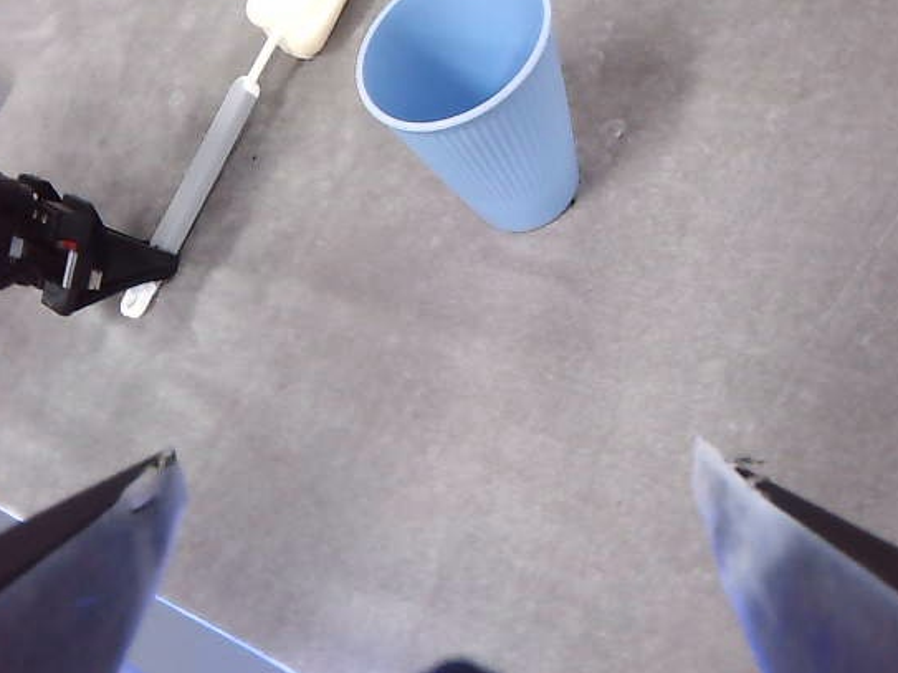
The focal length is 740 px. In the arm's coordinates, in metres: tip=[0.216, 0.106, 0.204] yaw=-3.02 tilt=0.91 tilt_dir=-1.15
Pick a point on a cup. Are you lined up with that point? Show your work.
Cup: pixel (457, 65)
Spot straight below the gripper: (615, 610)
Offset right in the picture ≈ -0.038 m
Offset up in the picture ≈ 0.234 m
Picture right, in the arm's axes = (cos(yaw), sin(yaw)) = (cos(-3.02), sin(-3.02)) = (-0.993, -0.121)
Picture up, in the arm's axes = (-sin(yaw), cos(yaw)) = (0.121, -0.993)
Move = offset right · picture right + offset up · picture up = -0.038 · (-0.993, -0.121) + 0.234 · (0.121, -0.993) = (0.066, -0.228) m
New position = tip + move = (0.216, 0.106) + (0.066, -0.228) = (0.282, -0.122) m
Distance to move = √(0.066² + (-0.228)²) = 0.237 m
Lined up (within 0.02 m)? 0.237 ≥ 0.02, so no
